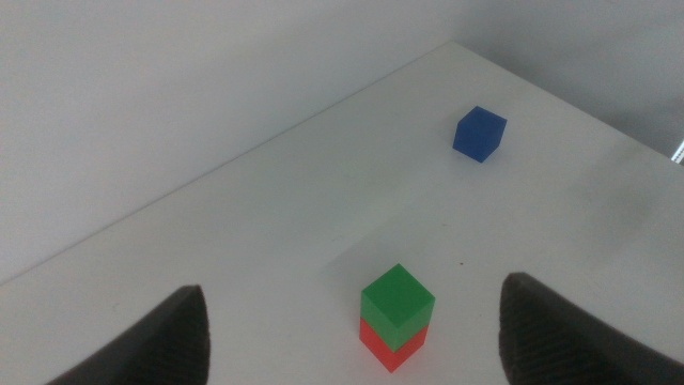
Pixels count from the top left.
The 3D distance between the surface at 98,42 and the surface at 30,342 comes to 34.5 centimetres.
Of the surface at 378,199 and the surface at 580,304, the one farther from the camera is the surface at 378,199.
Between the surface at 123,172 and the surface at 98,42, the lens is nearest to the surface at 98,42.
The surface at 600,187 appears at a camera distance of 67.3 centimetres.
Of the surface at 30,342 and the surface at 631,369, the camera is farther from the surface at 30,342.
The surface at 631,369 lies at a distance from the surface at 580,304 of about 53.7 centimetres.
